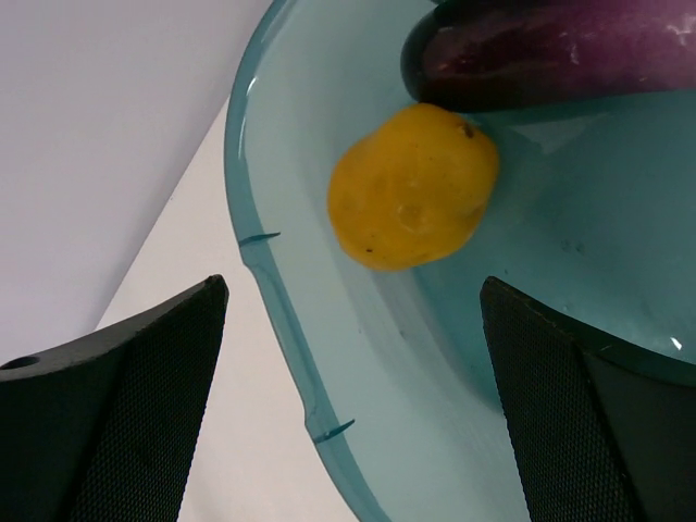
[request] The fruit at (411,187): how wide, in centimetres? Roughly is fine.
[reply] 8 centimetres.
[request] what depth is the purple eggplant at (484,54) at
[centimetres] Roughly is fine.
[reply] 16 centimetres.
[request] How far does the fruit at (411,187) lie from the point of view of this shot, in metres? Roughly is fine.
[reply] 0.16 metres.
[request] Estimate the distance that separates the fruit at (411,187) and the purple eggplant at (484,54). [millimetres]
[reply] 56 millimetres.
